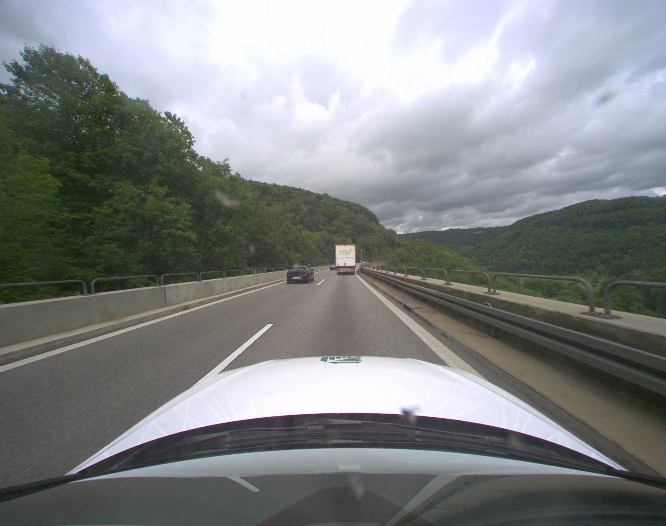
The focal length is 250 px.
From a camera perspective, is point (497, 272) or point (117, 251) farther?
point (117, 251)

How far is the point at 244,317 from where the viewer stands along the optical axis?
7050mm

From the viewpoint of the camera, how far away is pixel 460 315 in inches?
225

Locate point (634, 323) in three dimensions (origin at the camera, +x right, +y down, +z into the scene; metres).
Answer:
(2.79, 0.58, 2.35)

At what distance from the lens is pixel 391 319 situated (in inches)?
254

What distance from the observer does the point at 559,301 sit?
11.4 ft

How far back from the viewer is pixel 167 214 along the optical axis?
19015mm

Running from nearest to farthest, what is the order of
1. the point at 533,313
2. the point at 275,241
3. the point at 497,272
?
the point at 533,313
the point at 497,272
the point at 275,241

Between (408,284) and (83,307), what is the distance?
937 centimetres

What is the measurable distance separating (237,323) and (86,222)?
2216cm

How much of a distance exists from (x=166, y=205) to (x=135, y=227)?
5049 millimetres

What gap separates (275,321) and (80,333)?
402 centimetres

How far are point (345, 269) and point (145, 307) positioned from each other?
984 inches

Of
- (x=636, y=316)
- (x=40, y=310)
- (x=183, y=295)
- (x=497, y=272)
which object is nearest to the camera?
(x=636, y=316)

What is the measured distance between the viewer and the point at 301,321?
661cm

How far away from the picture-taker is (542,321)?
10.9ft

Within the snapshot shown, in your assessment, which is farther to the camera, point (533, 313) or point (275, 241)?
point (275, 241)

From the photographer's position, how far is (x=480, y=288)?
532 centimetres

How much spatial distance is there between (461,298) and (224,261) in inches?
1022

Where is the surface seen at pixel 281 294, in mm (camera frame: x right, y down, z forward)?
(-2809, 1618, 12506)

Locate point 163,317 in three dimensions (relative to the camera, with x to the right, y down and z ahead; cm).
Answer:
(-518, 164, 739)

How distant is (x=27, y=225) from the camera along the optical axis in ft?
36.9

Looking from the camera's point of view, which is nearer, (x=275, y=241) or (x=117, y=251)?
(x=117, y=251)
